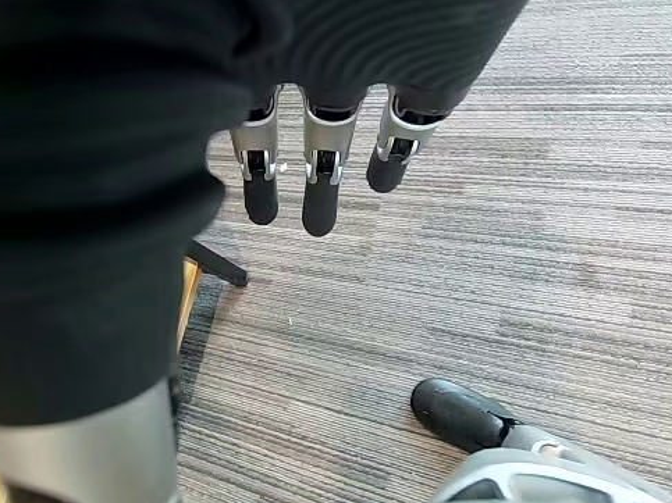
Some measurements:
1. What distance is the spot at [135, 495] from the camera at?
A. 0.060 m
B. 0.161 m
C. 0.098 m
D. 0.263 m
A
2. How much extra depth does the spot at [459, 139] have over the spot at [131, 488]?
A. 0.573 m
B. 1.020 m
A
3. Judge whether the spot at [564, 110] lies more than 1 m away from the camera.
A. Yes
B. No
B
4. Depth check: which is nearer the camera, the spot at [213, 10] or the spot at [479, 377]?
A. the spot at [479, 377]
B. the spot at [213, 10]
B
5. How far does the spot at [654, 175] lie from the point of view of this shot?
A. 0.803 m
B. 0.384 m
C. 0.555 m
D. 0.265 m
C
